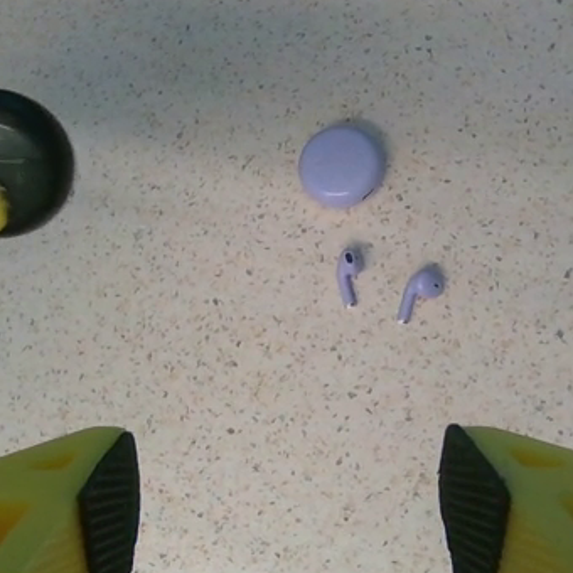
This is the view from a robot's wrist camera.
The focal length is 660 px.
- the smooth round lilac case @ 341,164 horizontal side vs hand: Right
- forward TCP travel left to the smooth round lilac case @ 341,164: 282 mm
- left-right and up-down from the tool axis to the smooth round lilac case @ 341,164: Right 33 mm / down 69 mm
